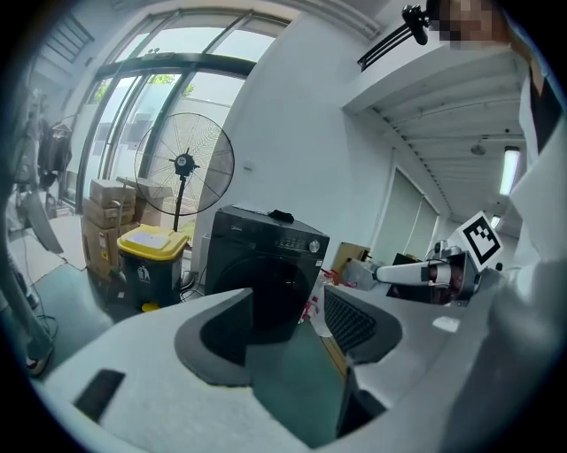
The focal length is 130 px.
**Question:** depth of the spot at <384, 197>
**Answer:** 182.4 cm

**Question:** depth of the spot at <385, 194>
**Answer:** 181.7 cm

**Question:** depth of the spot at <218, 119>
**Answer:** 128.5 cm

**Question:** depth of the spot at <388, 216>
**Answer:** 212.3 cm

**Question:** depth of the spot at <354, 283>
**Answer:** 148.5 cm

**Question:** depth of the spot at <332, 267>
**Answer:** 174.7 cm

